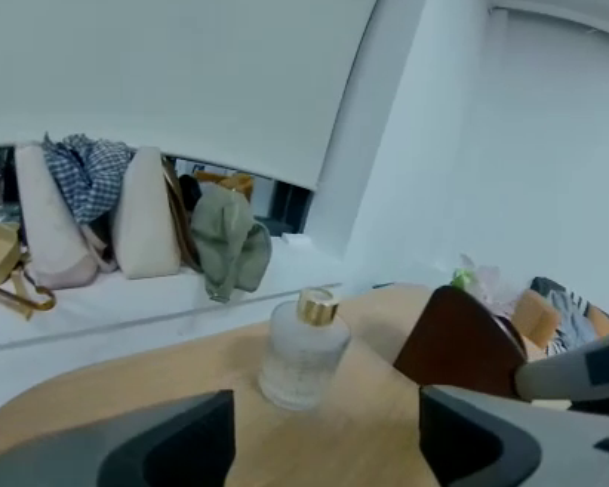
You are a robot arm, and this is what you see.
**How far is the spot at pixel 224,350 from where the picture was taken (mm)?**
around 207 millimeters

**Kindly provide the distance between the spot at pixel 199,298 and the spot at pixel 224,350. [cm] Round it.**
around 33 centimeters

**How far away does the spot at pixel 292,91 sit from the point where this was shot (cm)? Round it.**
around 69 centimeters

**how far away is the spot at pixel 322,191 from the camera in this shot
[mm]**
around 932 millimeters

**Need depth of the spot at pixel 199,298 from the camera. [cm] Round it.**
around 49 centimeters

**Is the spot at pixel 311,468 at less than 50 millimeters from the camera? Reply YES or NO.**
NO

